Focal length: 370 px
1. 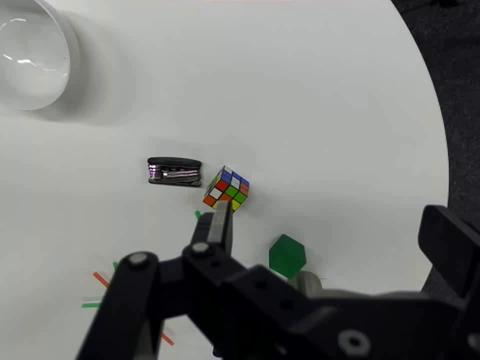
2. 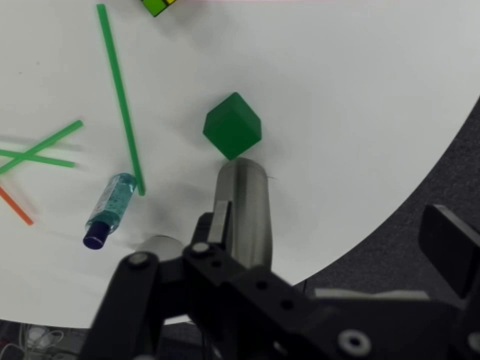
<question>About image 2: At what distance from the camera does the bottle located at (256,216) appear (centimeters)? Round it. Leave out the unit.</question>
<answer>40</answer>
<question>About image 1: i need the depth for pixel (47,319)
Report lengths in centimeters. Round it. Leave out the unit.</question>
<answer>80</answer>
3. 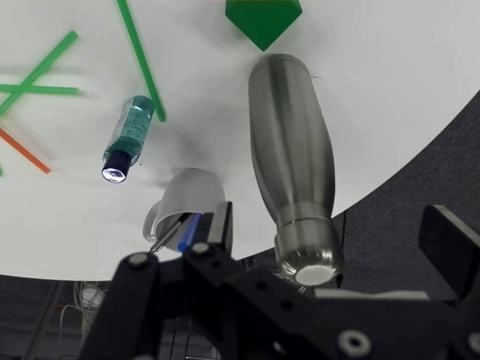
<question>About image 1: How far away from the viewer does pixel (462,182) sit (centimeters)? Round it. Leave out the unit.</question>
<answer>138</answer>
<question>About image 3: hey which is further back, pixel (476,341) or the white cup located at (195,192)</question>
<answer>white cup located at (195,192)</answer>
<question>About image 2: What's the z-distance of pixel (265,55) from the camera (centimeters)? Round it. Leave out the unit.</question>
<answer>43</answer>
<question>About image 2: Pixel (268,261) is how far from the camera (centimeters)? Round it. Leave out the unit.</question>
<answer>35</answer>
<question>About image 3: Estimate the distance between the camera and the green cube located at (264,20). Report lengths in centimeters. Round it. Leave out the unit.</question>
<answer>35</answer>
